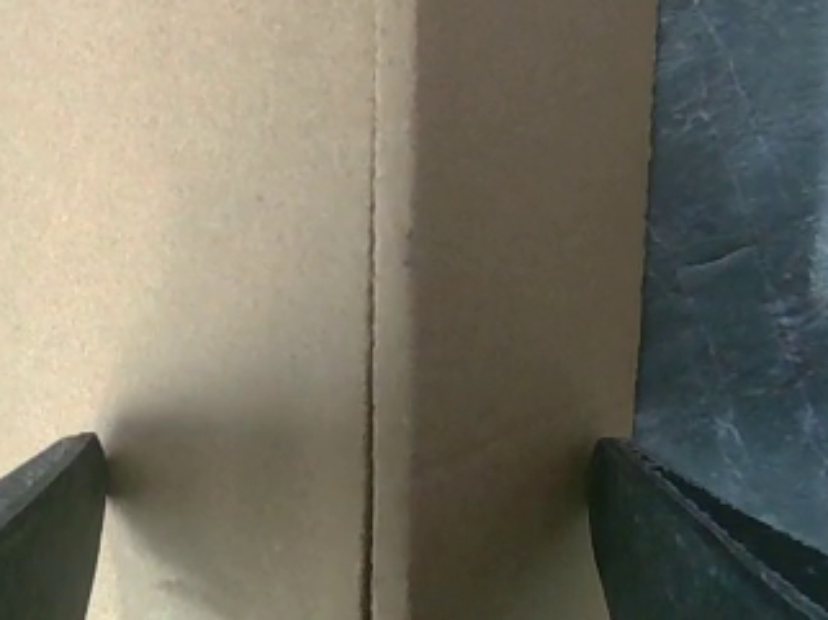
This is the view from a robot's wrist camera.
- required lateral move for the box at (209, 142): left
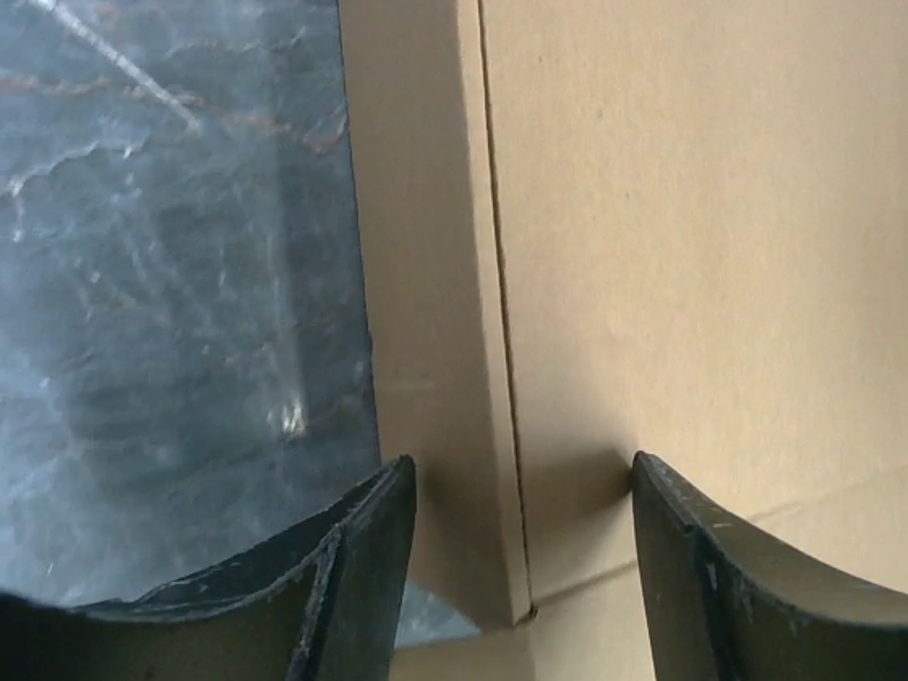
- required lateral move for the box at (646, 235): right
